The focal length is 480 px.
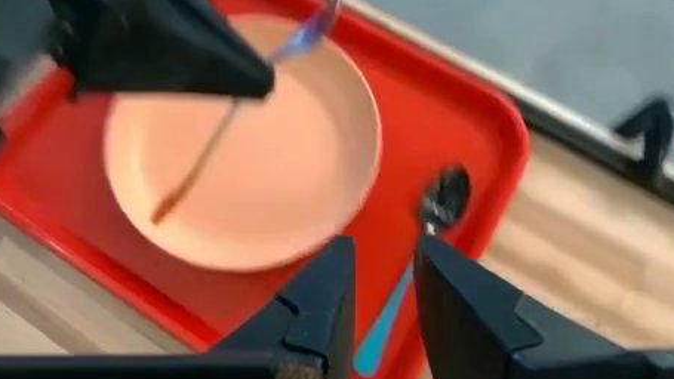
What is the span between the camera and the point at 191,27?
19.2cm

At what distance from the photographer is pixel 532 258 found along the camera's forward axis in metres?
0.450

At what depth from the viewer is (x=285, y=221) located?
447 mm

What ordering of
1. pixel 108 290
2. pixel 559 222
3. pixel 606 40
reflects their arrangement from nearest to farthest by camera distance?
pixel 108 290 < pixel 559 222 < pixel 606 40

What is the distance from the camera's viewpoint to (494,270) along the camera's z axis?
0.447 metres

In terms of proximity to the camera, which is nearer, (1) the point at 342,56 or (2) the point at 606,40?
(1) the point at 342,56

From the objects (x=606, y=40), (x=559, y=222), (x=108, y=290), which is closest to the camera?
(x=108, y=290)

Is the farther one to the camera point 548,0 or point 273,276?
point 548,0

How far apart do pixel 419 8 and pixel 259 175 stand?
4.224 ft

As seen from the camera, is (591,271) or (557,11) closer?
(591,271)

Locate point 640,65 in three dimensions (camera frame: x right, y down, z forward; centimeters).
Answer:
(97.5, -39.7, 150.1)

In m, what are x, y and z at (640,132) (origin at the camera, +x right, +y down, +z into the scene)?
(0.314, -0.059, 0.486)

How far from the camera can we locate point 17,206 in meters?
0.443

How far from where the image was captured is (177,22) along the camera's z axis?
18.4cm

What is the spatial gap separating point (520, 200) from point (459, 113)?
0.352 feet

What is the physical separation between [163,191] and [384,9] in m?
1.285

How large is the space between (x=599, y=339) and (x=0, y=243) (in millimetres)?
517

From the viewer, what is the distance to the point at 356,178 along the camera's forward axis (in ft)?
1.453

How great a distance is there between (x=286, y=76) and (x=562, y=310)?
1.141 ft

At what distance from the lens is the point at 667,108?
45.2cm

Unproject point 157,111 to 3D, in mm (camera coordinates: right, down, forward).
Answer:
(-178, -78, 476)

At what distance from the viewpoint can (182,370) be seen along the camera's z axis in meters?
0.035

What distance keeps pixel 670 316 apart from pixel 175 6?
481 millimetres
